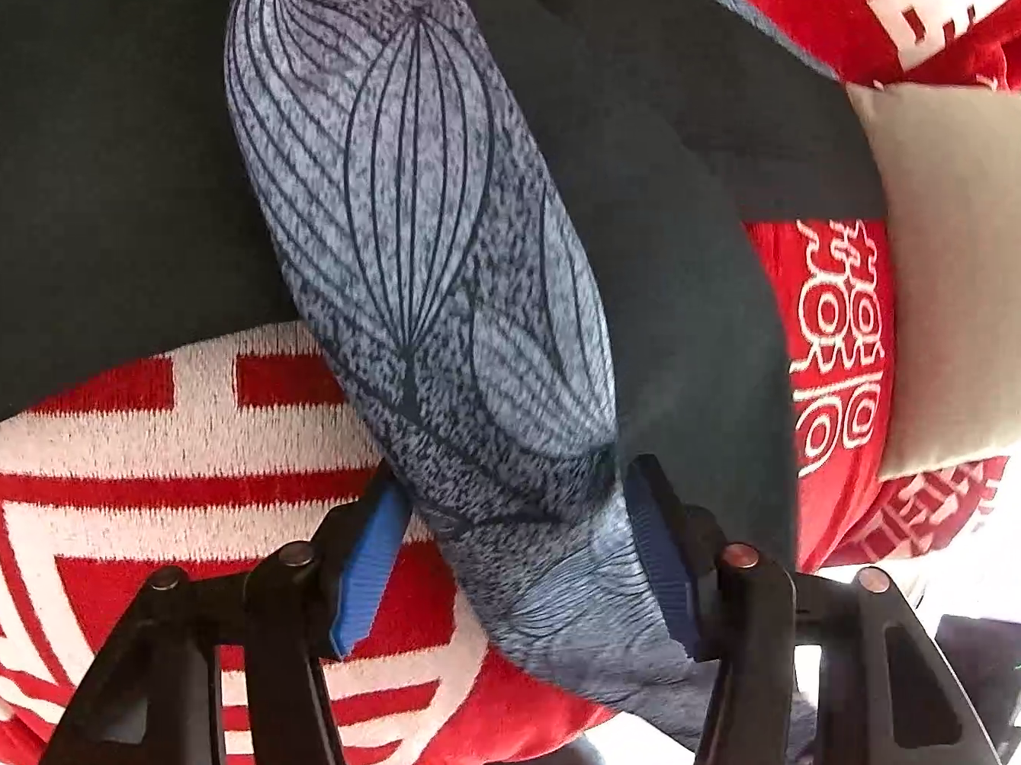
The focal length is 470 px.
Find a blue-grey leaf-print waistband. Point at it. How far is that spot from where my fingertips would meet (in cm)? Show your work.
Where the fingertips would meet: pixel (517, 463), depth: about 13.1 cm
Blue-grey leaf-print waistband: pixel (425, 219), depth: about 9.1 cm
Forward = object depth - fingertip depth = 9.1 - 13.1 = -4.0 cm
Right of the fingertips: about -1.8 cm
Down from the fingertips: about -5.9 cm
Total distance = sqrt(forward^2 + right^2 + down^2) = sqrt((-4.0)^2 + (-1.8)^2 + (-5.9)^2) = 7.4 cm
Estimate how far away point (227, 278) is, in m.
0.10
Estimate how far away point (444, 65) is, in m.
0.09
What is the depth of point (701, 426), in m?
0.16
